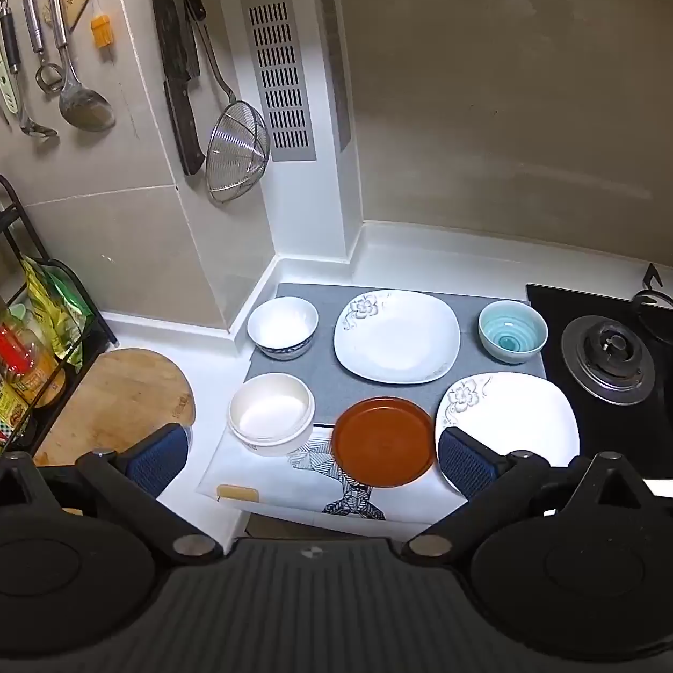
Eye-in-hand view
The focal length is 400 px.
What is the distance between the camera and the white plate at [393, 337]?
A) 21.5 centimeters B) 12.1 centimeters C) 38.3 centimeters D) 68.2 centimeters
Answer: D) 68.2 centimeters
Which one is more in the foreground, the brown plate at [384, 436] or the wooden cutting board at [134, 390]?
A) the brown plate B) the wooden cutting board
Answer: A) the brown plate
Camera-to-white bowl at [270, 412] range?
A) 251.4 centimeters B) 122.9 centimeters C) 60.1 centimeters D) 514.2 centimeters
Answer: C) 60.1 centimeters
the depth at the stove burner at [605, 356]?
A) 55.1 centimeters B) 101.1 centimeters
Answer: A) 55.1 centimeters
